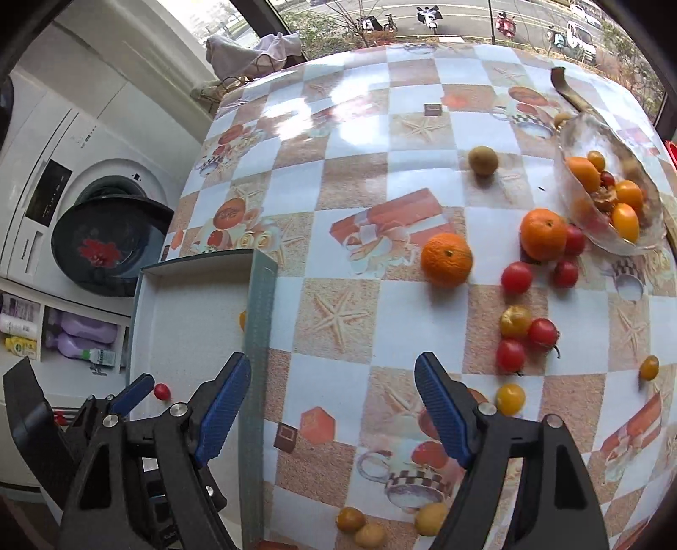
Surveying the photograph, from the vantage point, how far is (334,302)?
0.674 ft

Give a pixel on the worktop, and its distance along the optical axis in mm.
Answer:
(372, 139), 232 mm

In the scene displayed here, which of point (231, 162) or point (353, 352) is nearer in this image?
point (353, 352)

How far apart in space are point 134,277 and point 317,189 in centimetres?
80.3

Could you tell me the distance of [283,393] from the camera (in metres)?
0.20

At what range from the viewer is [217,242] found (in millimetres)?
278

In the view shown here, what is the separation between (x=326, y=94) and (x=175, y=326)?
1.179 ft

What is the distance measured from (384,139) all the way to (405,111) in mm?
51

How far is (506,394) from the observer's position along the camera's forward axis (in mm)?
127

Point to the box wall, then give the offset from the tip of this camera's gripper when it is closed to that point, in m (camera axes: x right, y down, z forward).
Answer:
(258, 339), offset (-0.060, 0.004, 0.072)

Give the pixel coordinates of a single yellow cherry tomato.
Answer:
(510, 399)

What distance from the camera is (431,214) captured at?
0.19 metres

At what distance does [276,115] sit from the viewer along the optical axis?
311 mm

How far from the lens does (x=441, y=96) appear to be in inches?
8.52

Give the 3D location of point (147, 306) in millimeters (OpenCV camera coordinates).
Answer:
(-249, 24, 287)

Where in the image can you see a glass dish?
(571, 139)

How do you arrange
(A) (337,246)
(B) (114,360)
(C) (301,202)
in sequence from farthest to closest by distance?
(B) (114,360) → (C) (301,202) → (A) (337,246)

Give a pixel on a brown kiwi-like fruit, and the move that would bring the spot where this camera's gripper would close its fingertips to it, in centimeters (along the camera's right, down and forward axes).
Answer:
[483, 160], offset (12.2, -14.1, 3.6)

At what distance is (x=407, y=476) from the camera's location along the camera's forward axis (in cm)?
14.8

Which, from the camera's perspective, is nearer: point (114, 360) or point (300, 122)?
point (300, 122)

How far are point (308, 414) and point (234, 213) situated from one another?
23.0cm

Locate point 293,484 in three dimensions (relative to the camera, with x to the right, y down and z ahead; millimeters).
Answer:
(-33, 168, 176)
